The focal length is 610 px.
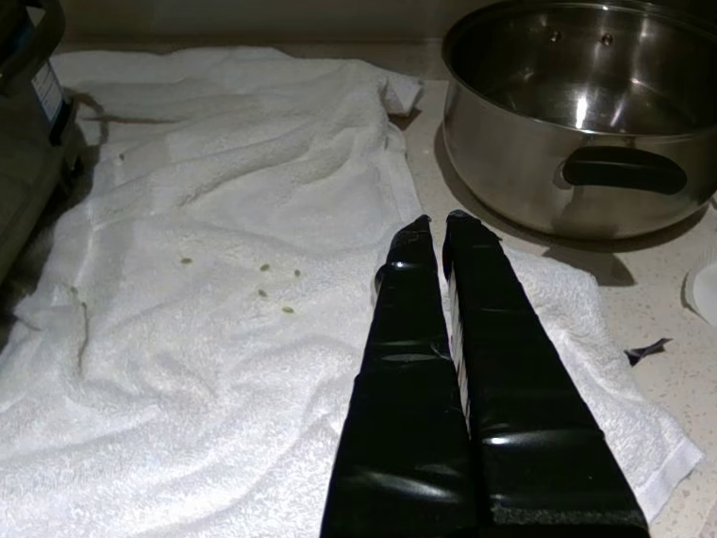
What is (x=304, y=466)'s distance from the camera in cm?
34.2

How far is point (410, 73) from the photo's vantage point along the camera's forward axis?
668 mm

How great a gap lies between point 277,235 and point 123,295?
4.79 inches

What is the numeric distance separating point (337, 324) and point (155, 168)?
24.3 centimetres

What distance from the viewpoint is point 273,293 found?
17.43 inches

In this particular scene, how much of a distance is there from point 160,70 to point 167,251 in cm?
28.7

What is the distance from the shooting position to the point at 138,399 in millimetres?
384

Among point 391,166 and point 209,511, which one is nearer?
point 209,511

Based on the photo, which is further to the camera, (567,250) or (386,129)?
(386,129)

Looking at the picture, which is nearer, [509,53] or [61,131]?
[61,131]

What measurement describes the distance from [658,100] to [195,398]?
482mm

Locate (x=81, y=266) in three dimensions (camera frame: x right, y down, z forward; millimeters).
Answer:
(-206, -2, 467)

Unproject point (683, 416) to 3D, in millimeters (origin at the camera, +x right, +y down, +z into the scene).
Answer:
(207, 94, 373)

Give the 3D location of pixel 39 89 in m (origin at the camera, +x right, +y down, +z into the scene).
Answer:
(-0.241, -0.136, 0.473)

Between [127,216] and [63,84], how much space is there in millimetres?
251

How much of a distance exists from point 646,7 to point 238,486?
53.7 centimetres

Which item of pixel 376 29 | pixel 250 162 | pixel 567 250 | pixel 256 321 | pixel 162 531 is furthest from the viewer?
pixel 376 29

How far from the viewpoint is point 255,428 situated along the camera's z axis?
366 mm

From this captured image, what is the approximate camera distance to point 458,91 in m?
0.46

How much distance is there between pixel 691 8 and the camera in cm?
62.3

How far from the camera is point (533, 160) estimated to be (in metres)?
0.43

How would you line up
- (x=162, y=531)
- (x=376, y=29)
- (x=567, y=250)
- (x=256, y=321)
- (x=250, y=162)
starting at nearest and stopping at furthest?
(x=162, y=531) < (x=256, y=321) < (x=567, y=250) < (x=250, y=162) < (x=376, y=29)

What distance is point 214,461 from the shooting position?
1.157 feet
